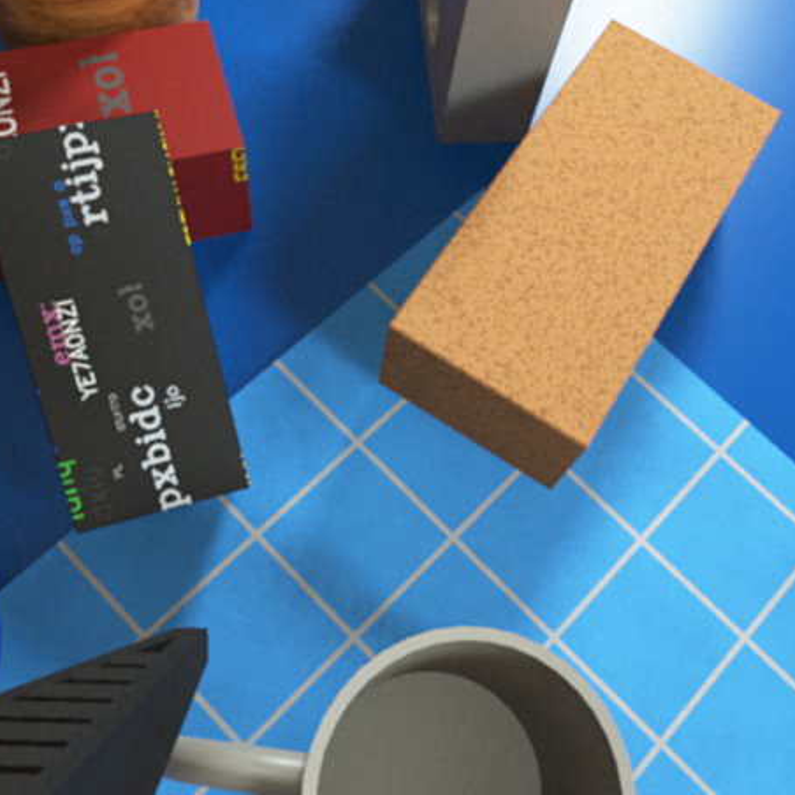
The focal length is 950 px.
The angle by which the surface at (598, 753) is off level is 90 degrees.
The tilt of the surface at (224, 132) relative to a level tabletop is 0 degrees.
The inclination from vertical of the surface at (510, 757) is 90 degrees.
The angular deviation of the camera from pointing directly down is 21 degrees.
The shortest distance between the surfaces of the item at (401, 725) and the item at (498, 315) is 2.6 inches.
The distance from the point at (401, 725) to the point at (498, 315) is 5.0 inches.
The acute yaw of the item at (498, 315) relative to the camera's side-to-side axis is 57 degrees.
